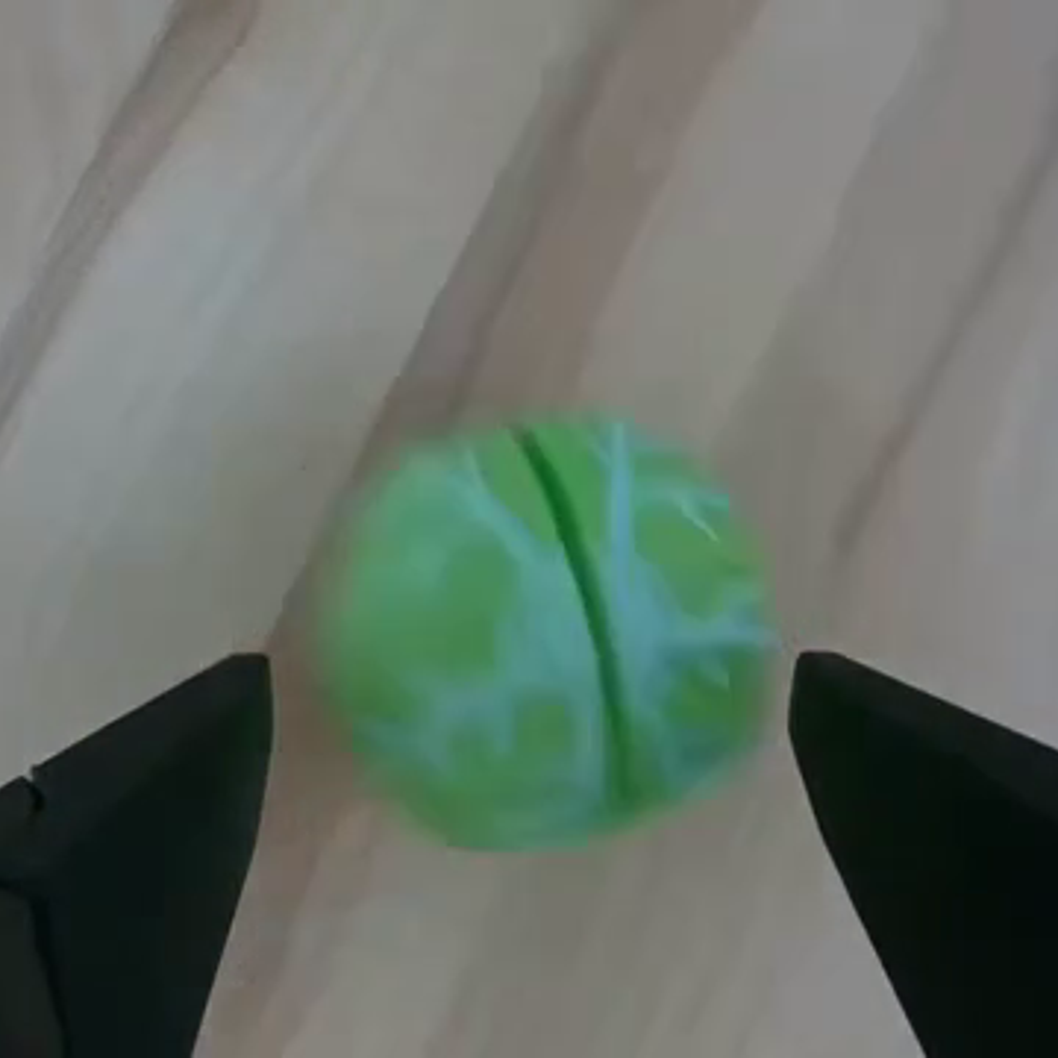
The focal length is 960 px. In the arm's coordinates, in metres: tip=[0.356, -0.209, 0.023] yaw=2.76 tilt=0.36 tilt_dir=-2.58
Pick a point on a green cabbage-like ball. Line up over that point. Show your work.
Green cabbage-like ball: pixel (542, 624)
Spot straight below the gripper: (542, 703)
Offset right in the image ≈ -0.004 m
Offset up in the image ≈ 0.011 m
Image right, in the arm's axes = (cos(yaw), sin(yaw)) = (cos(2.76), sin(2.76)) = (-0.928, 0.372)
Image up, in the arm's axes = (-sin(yaw), cos(yaw)) = (-0.372, -0.928)
Move = offset right × image right + offset up × image up = -0.004 × (-0.928, 0.372) + 0.011 × (-0.372, -0.928) = (0.000, -0.012) m
Goal = tip + move = (0.356, -0.209) + (0.000, -0.012) = (0.356, -0.221) m
Length of the move = √(0.000² + (-0.012)²) = 0.012 m
Lined up already (within 0.02 m)? 0.012 < 0.02, so yes
